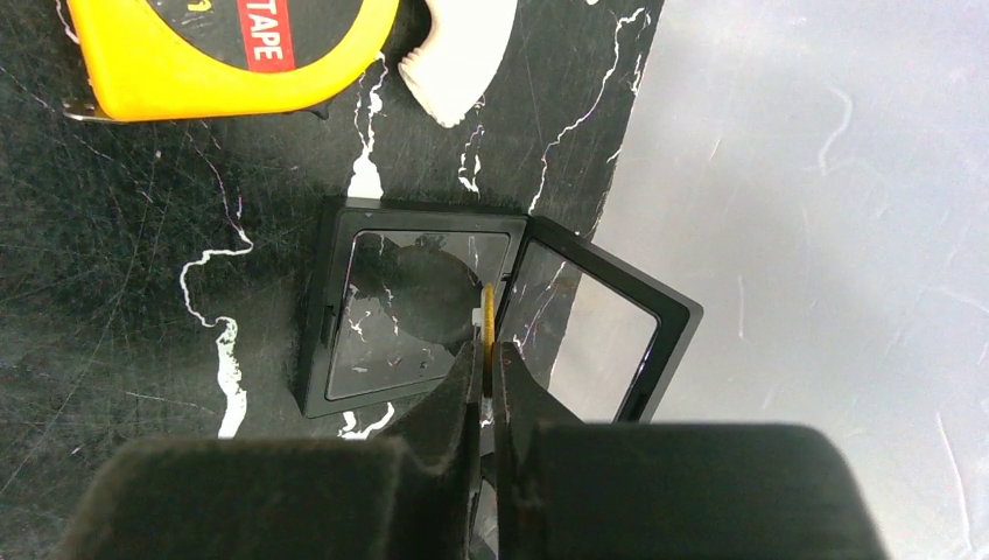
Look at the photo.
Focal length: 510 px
Taken left-right from the claw, the yellow tape measure at (190, 58) is located 4.4 cm left.
